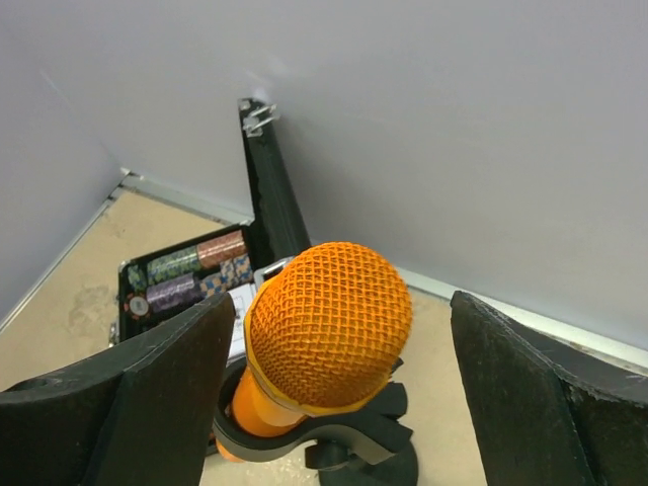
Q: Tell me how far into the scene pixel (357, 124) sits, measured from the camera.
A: 17.4 inches
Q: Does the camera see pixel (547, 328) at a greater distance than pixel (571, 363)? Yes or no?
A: Yes
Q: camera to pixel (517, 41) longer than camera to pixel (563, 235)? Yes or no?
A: No
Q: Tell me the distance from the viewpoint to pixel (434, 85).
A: 14.3 inches
